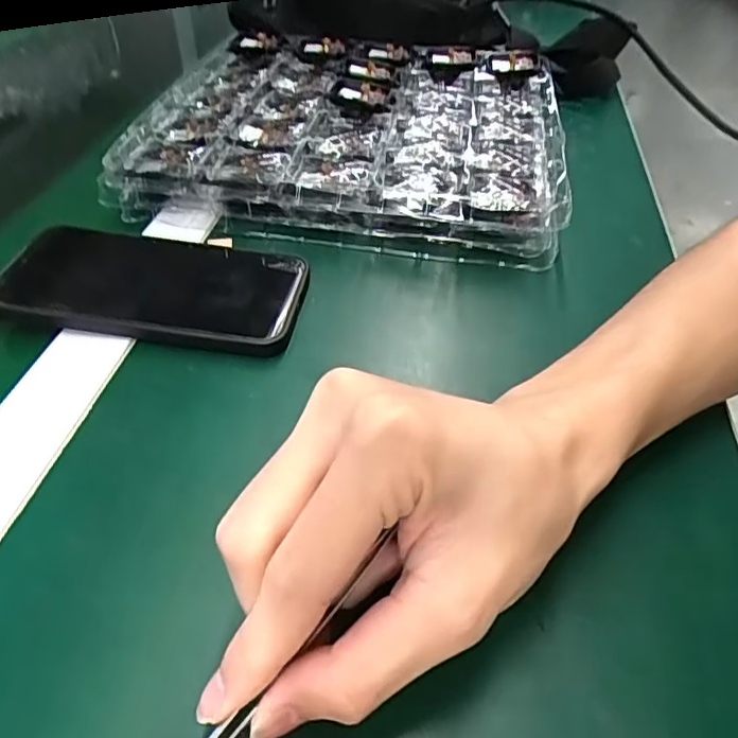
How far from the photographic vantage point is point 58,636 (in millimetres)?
207

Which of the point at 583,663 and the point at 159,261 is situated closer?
the point at 583,663

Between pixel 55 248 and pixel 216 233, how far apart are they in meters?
0.095

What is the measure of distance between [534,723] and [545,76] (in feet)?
1.506

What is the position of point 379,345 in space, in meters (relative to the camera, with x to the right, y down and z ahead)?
(0.005, -0.012, 0.314)

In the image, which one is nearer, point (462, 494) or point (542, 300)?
point (462, 494)

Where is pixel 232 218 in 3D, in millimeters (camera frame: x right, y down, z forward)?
(-88, -96, 385)

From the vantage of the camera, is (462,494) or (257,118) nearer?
(462,494)

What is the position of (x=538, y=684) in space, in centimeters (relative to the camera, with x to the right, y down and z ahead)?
(5.7, 10.7, 20.2)

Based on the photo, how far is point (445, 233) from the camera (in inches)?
14.31

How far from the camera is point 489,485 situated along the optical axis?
177mm

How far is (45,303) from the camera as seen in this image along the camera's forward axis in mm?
308

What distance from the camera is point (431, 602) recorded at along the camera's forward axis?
0.169 meters

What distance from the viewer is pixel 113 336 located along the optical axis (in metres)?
0.312

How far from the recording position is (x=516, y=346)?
12.57 inches

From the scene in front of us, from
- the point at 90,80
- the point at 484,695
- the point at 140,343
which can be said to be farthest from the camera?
the point at 90,80

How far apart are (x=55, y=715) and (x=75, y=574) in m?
0.049

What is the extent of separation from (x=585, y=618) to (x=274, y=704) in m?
0.117

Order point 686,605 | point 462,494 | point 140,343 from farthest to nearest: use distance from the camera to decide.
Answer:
point 140,343 → point 686,605 → point 462,494

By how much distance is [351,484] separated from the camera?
160mm

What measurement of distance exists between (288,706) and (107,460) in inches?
5.45

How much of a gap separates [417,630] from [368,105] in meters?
0.381

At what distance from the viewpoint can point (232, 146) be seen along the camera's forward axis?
0.405 metres
